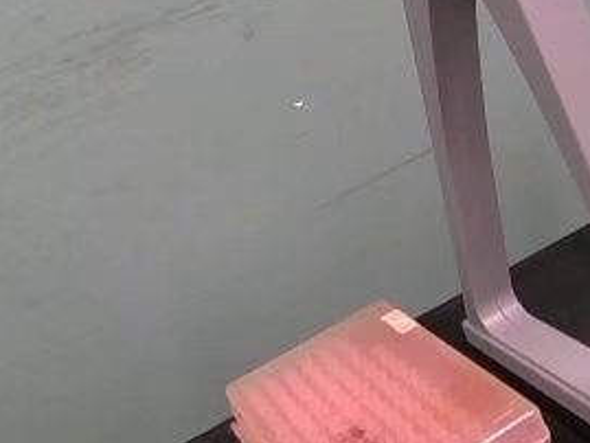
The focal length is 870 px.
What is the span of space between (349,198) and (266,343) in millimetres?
145

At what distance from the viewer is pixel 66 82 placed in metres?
0.645

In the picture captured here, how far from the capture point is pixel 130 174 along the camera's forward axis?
26.76 inches

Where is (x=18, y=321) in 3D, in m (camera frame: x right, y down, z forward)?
(-0.220, 0.080, 0.685)

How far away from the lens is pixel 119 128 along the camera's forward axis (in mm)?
666

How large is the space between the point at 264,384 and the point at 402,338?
59 mm

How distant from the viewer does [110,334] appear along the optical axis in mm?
712

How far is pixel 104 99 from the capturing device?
2.154 feet

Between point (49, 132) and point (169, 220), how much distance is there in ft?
0.387

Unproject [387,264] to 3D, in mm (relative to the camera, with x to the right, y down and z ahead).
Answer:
(81, 38, 771)

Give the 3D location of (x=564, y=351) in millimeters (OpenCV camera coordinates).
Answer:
(107, 52, 350)

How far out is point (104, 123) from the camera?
66.1 centimetres

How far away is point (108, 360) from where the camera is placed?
0.718 m

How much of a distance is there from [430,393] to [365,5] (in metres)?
0.468

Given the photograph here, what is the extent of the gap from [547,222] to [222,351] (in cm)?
32.4

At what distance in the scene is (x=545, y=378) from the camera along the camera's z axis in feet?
1.124

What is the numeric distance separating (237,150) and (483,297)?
35.4cm

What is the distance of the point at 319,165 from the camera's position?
728 mm
